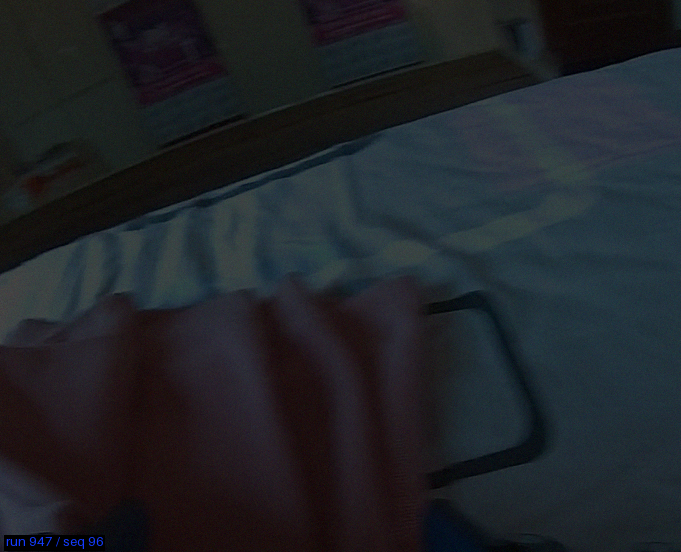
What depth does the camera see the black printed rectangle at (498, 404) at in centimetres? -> 23.9
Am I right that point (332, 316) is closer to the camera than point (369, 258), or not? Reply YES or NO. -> YES
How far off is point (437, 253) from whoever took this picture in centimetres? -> 33.5
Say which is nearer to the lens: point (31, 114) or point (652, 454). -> point (652, 454)
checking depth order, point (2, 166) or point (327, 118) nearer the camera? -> point (327, 118)
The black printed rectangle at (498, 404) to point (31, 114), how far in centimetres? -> 261.7
